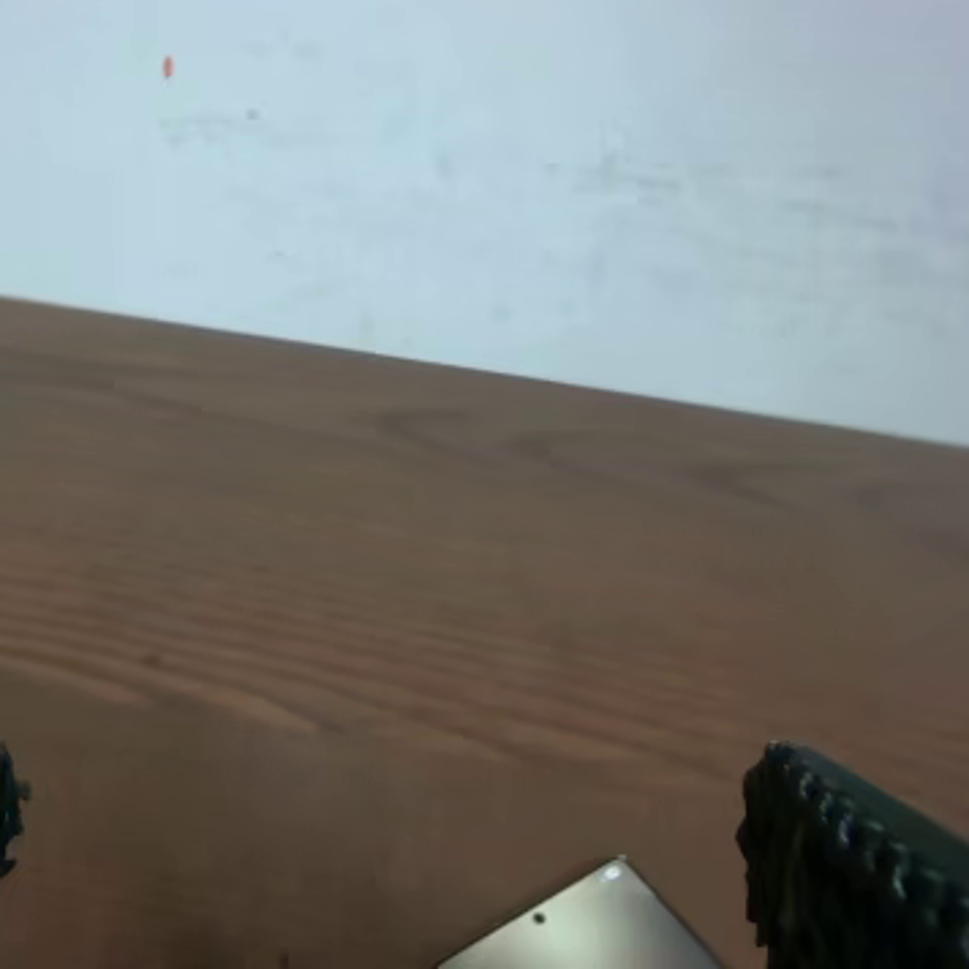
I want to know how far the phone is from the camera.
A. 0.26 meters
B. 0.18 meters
A
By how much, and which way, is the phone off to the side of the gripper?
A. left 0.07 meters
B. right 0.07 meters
B
